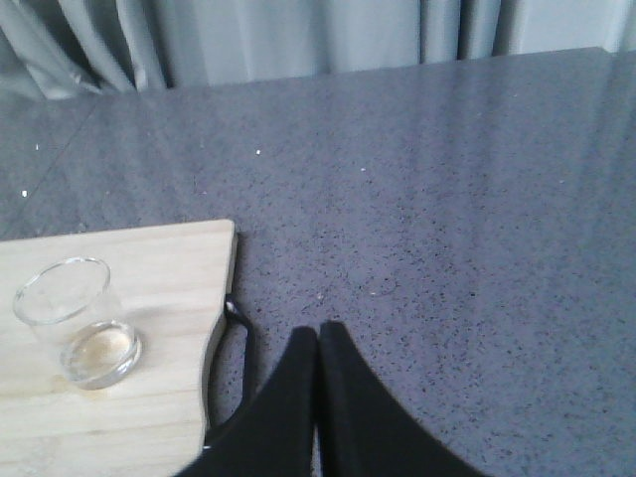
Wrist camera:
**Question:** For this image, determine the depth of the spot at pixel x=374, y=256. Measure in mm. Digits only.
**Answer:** 374

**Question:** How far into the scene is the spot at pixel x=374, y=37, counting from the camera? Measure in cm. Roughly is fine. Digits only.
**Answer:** 65

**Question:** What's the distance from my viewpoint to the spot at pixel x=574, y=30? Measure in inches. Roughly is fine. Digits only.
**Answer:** 25

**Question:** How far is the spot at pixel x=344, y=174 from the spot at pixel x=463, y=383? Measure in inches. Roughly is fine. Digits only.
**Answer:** 10

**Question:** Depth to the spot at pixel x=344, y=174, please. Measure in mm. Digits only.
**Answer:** 472

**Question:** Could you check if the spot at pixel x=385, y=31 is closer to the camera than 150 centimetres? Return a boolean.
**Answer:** True

